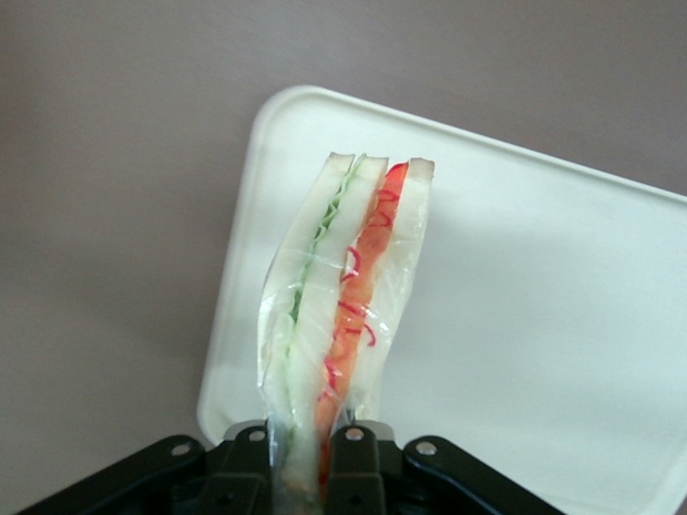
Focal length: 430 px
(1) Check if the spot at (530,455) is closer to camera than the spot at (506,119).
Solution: no
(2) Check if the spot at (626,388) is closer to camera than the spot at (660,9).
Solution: no
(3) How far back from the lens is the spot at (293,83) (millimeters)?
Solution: 261
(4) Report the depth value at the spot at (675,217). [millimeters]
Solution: 278
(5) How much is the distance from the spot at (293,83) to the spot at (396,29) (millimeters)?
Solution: 68
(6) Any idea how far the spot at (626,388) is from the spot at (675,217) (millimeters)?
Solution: 129
